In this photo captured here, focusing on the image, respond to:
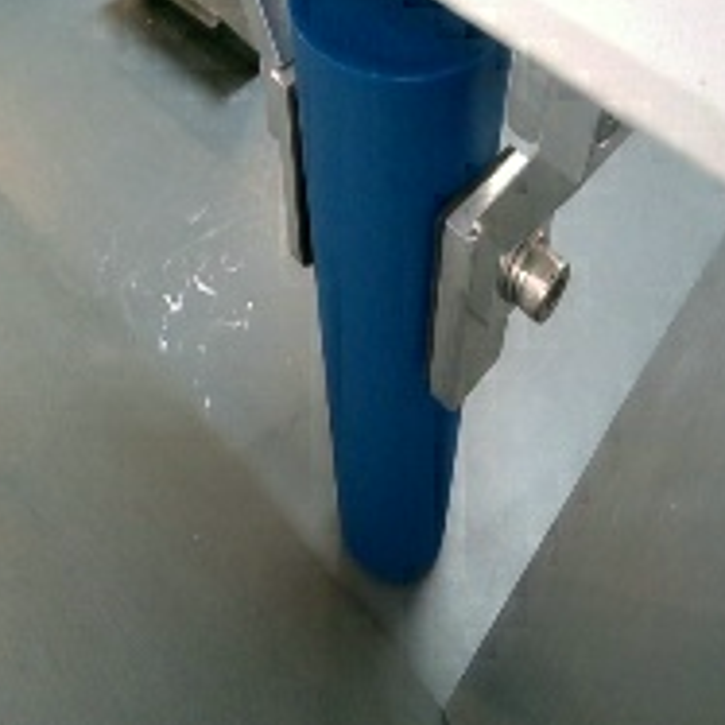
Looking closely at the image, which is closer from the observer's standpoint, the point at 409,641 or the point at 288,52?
the point at 288,52

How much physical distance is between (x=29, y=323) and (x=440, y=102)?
18.9cm

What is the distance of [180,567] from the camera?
173 mm

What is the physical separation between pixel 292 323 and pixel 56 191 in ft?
0.491

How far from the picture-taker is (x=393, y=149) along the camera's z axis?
0.105 metres

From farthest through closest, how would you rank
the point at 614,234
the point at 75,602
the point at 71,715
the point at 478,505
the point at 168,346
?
the point at 614,234
the point at 168,346
the point at 478,505
the point at 75,602
the point at 71,715

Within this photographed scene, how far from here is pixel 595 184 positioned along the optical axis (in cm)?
31.1

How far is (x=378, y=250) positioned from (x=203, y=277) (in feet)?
0.622

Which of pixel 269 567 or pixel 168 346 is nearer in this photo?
pixel 269 567

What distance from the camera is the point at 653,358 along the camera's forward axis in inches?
9.86

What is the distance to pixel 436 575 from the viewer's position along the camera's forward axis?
0.219m

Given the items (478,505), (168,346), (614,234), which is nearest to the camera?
(478,505)

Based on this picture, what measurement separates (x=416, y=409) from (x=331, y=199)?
0.050 meters

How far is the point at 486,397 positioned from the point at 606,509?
66 mm

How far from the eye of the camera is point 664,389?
9.01 inches

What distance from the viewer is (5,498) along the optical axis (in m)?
0.158

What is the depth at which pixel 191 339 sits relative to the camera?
0.898 feet

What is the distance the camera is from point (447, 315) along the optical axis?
0.399 feet

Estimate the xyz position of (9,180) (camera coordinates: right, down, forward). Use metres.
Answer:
(-0.191, -0.074, 0.329)

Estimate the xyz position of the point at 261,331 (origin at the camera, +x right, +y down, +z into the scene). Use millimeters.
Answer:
(-46, -10, 274)

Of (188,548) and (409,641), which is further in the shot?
(409,641)

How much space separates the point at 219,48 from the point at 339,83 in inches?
12.12

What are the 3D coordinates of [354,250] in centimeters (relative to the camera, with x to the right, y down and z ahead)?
(-0.2, -1.7, 12.1)
